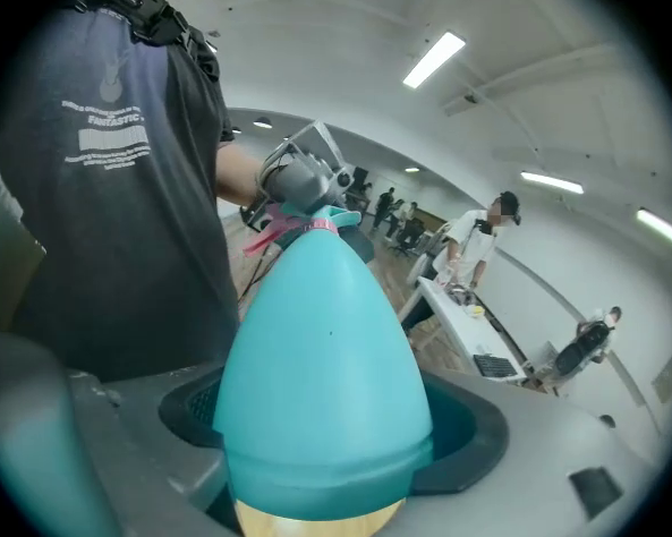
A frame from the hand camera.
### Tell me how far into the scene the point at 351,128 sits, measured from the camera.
Looking through the camera, the point at 351,128 is about 310.0 cm away.

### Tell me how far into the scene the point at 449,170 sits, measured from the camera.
Looking through the camera, the point at 449,170 is about 338.8 cm away.

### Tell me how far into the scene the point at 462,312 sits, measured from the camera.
Looking through the camera, the point at 462,312 is about 113.4 cm away.

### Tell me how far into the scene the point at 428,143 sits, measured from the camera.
Looking through the camera, the point at 428,143 is about 313.0 cm away.

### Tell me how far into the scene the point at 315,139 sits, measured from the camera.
Looking through the camera, the point at 315,139 is about 19.1 cm away.

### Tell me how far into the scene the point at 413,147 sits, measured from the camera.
Looking through the camera, the point at 413,147 is about 322.4 cm away.

